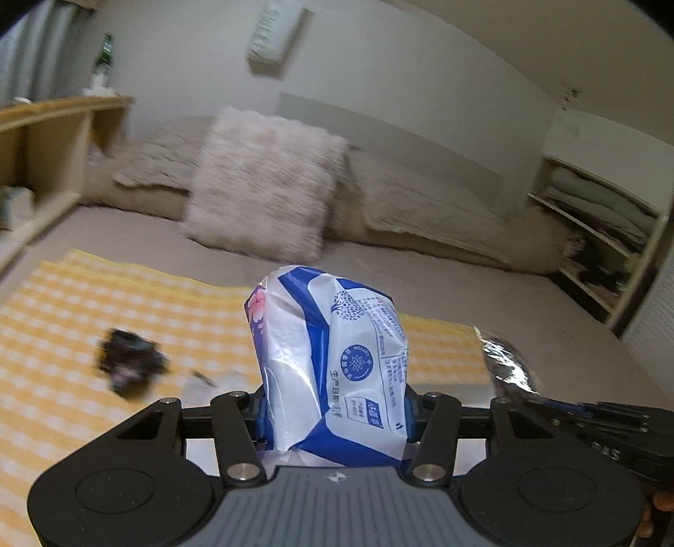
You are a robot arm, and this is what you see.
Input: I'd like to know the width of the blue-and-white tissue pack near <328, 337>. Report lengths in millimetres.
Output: 58 mm
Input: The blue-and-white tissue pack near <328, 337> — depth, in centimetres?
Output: 11.9 cm
